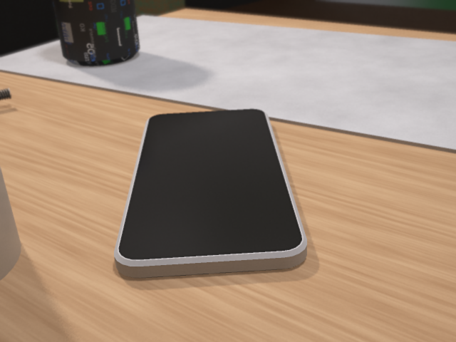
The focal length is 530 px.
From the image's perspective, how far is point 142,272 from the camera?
7.56 inches

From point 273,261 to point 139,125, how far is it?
0.166 meters

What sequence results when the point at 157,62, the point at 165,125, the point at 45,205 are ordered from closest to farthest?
the point at 45,205 → the point at 165,125 → the point at 157,62

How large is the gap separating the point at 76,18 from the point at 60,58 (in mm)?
62

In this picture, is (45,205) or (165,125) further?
(165,125)

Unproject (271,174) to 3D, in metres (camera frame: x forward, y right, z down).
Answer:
(0.246, 0.020, 0.002)

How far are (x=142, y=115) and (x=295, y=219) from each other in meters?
0.167

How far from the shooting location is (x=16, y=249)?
0.682 feet

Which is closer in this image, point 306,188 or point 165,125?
point 306,188

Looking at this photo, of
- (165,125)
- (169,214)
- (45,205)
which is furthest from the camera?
(165,125)

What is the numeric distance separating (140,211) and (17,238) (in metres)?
0.049

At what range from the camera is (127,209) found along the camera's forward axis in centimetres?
22.3

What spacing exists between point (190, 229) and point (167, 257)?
20 millimetres

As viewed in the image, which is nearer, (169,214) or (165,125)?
(169,214)

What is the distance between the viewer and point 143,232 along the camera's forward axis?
20.7cm

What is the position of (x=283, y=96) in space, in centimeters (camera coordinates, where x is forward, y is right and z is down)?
(35.9, 3.7, -5.0)

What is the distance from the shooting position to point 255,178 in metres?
0.243

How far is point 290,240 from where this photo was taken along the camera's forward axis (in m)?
0.198

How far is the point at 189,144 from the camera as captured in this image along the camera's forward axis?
0.917 feet

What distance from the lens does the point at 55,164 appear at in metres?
0.284

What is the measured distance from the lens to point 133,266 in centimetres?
19.1

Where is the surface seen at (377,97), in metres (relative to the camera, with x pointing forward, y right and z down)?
(0.350, 0.099, -0.049)

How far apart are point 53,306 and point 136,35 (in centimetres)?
31.8
